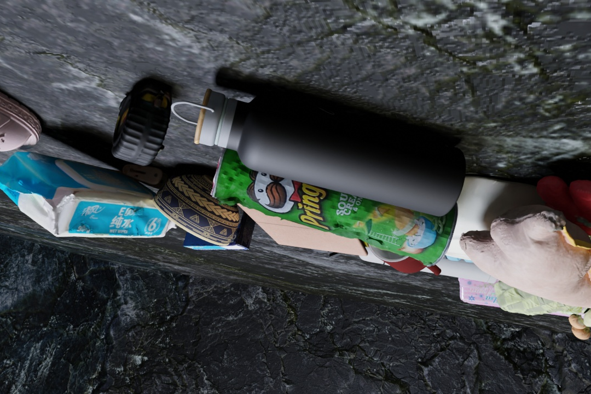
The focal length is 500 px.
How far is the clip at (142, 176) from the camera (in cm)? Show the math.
Edge pixels: (124, 165), (163, 184)
Real size across the line of sight ≈ 5.7 cm
Size in pixels = sqrt((163 - 124)^2 + (184 - 165)^2) = 43 px
Distance from the camera = focal length * real size / size in pixels = 500 * 5.7 / 43 = 66.3 cm
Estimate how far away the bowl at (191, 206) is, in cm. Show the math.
Edge pixels: (165, 182), (235, 237)
Real size across the line of sight ≈ 11.7 cm
Size in pixels = sqrt((235 - 165)^2 + (237 - 182)^2) = 89 px
Distance from the camera = focal length * real size / size in pixels = 500 * 11.7 / 89 = 65.7 cm
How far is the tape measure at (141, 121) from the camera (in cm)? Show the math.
Edge pixels: (153, 78), (133, 163)
Real size across the line of sight ≈ 7.4 cm
Size in pixels = sqrt((153 - 133)^2 + (163 - 78)^2) = 87 px
Distance from the camera = focal length * real size / size in pixels = 500 * 7.4 / 87 = 42.5 cm
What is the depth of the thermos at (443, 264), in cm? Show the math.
Edge pixels: (360, 256), (496, 280)
Real size across the line of sight ≈ 22.5 cm
Size in pixels = sqrt((496 - 360)^2 + (280 - 256)^2) = 138 px
Distance from the camera = focal length * real size / size in pixels = 500 * 22.5 / 138 = 81.5 cm
